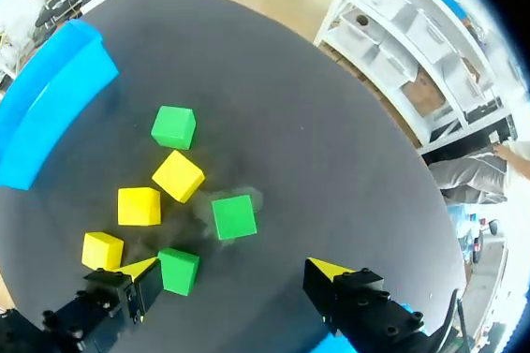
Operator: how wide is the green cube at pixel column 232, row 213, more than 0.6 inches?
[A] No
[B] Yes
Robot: B
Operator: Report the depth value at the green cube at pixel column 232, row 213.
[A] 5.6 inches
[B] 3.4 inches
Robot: A
